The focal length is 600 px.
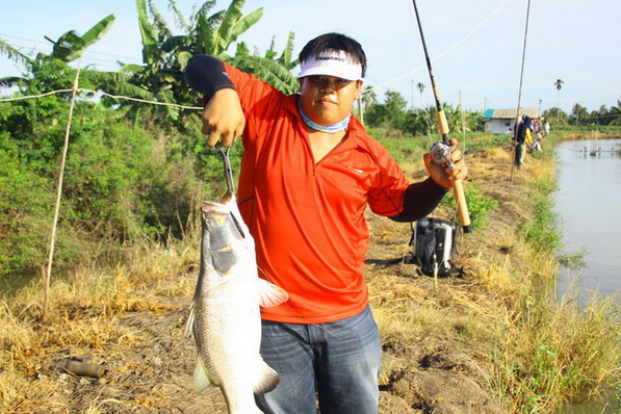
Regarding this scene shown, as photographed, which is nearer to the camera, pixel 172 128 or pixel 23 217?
pixel 23 217

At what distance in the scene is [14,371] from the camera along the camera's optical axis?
452cm

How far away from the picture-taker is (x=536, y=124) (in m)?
33.9

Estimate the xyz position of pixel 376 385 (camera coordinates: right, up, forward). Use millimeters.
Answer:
(263, -715, 2393)

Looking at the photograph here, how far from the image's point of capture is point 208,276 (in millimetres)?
2055

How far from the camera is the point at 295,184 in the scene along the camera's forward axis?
2255 mm

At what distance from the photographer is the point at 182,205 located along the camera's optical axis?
13.8 meters

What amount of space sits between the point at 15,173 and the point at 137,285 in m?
4.51

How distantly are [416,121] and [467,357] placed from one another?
4560cm

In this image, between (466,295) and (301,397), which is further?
(466,295)

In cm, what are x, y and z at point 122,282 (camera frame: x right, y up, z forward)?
(-215, -86, 691)

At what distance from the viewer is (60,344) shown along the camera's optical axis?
5.15 m

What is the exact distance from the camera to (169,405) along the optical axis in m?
4.21

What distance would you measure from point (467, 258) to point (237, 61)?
812 centimetres

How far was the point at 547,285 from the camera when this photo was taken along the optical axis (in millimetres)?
9168

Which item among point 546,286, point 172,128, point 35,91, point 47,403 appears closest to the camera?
point 47,403

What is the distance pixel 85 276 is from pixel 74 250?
3.12 m

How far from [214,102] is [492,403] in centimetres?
345

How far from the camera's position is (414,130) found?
2010 inches

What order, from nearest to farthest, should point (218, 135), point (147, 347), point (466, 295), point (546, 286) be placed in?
point (218, 135), point (147, 347), point (466, 295), point (546, 286)

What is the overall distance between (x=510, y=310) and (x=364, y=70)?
5.29 m

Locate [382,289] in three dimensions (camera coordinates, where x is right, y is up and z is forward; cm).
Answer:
(89, -102, 738)

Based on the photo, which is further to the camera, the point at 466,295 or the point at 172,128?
the point at 172,128
